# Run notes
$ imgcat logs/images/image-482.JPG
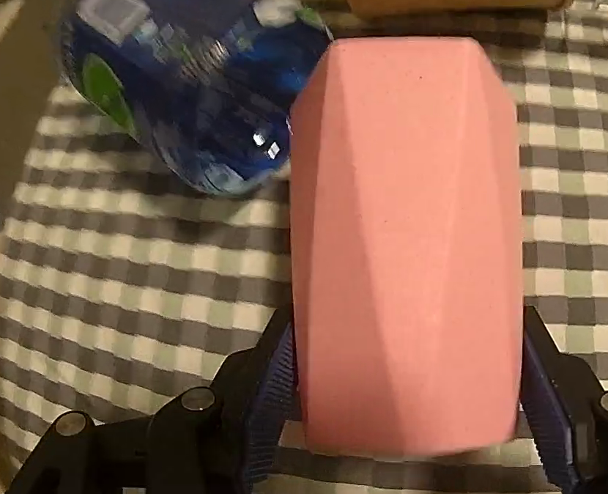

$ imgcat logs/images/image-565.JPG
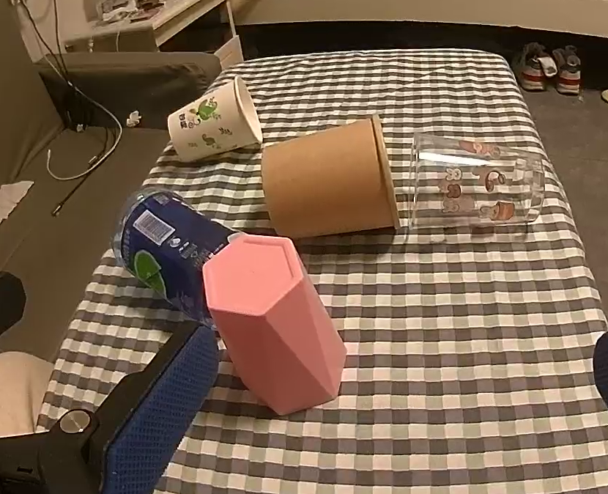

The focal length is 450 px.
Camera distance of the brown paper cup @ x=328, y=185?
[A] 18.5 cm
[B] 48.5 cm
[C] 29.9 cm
C
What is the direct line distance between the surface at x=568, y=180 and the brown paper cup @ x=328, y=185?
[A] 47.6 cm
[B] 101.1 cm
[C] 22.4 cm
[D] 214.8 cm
B
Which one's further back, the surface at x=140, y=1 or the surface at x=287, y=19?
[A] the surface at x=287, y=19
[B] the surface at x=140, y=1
A
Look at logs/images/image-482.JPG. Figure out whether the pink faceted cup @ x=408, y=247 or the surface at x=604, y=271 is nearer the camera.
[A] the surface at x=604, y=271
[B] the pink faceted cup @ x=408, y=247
B
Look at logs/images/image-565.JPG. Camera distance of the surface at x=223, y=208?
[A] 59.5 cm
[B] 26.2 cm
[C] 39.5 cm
C
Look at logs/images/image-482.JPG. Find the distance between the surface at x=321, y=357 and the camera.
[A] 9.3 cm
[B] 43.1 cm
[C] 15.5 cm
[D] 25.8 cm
A
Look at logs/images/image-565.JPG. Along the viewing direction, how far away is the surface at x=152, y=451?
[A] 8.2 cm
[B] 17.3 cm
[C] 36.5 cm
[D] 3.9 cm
A
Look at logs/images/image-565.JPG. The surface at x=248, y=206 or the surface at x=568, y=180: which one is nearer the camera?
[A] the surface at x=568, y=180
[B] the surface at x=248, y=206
B
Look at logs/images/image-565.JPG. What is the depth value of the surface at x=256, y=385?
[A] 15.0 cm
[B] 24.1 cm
B
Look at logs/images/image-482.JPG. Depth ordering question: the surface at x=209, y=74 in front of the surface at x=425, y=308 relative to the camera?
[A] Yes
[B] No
B
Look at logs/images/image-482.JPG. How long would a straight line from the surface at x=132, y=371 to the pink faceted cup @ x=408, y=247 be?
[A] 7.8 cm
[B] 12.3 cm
B
